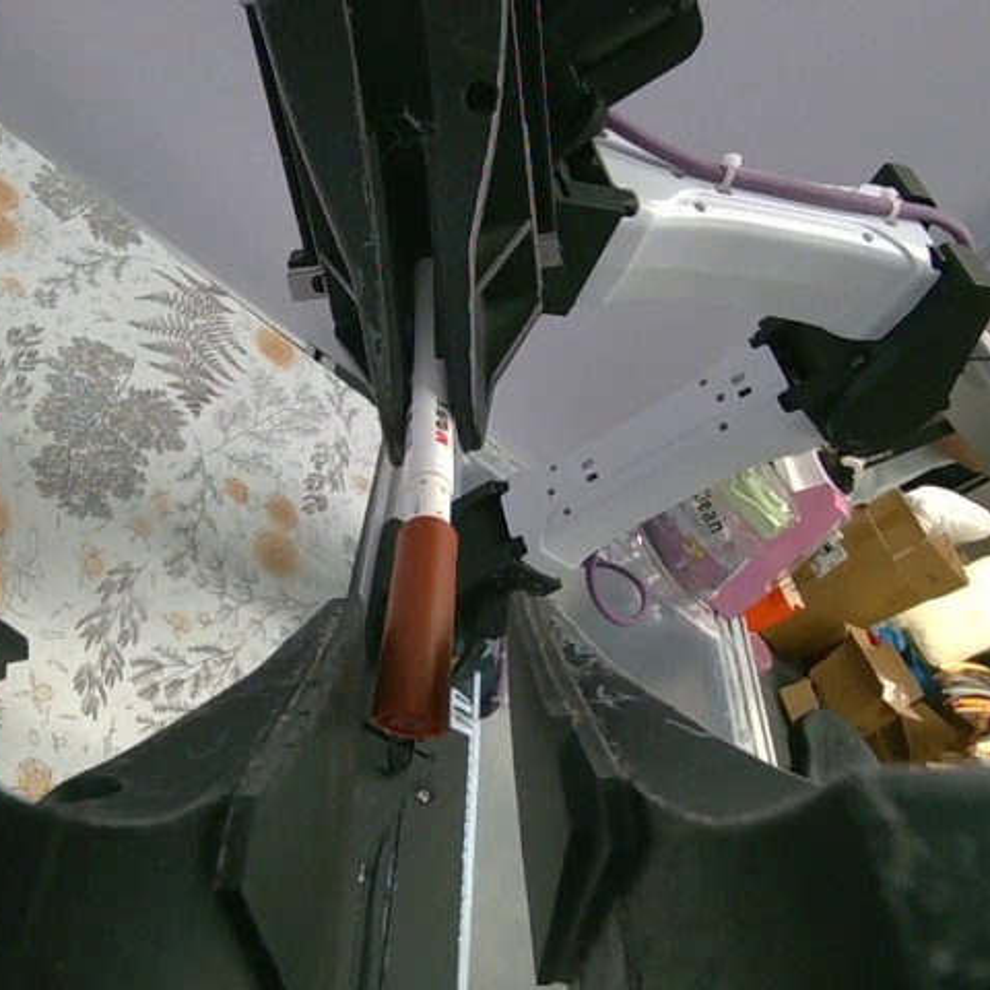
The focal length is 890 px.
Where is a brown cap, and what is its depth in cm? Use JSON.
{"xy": [413, 691], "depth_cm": 13.4}
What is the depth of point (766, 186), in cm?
39.9
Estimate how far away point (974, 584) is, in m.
3.313
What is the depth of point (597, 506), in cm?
55.8
